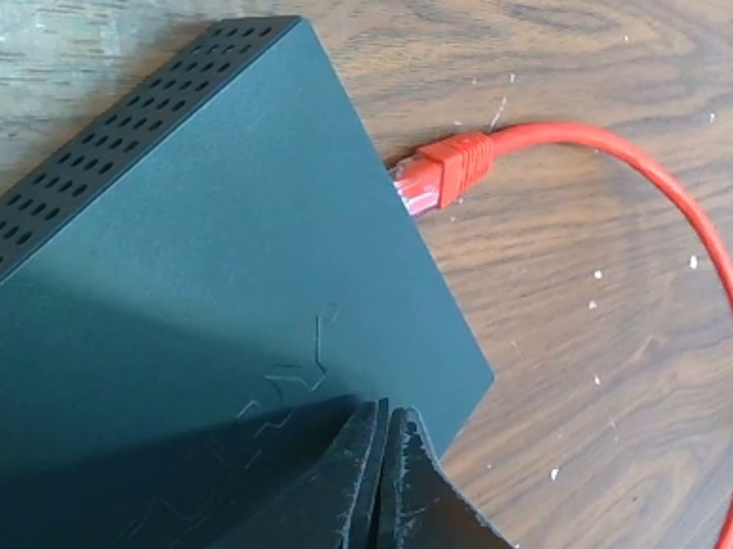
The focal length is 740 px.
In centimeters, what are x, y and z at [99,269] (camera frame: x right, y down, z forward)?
(-3.8, -0.1, 10.8)

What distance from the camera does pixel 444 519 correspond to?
0.087 metres

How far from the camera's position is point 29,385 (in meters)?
0.104

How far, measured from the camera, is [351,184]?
136 millimetres

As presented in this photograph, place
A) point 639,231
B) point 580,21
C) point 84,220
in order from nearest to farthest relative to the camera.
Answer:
point 84,220, point 580,21, point 639,231

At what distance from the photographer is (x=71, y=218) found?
0.104 meters

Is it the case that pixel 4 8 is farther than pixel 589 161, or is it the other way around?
pixel 589 161

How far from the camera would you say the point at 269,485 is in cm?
13.7

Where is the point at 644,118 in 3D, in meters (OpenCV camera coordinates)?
(0.098, -0.055, 0.254)

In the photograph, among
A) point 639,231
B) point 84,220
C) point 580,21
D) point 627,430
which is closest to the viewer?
point 84,220

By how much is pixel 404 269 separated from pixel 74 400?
67 millimetres

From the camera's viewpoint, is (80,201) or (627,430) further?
(627,430)

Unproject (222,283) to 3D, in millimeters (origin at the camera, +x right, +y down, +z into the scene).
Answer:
(-23, 1, 122)

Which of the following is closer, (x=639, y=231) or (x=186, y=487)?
(x=186, y=487)

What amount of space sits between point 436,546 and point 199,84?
7.9 centimetres

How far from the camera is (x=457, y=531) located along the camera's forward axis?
8.4cm

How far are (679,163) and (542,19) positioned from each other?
0.356 ft

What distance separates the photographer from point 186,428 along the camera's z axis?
0.402 feet

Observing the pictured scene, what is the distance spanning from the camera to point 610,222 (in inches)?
9.96

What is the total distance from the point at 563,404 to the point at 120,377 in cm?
18.0

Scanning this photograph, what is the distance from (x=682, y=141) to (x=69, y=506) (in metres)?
0.252

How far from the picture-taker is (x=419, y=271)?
0.152m
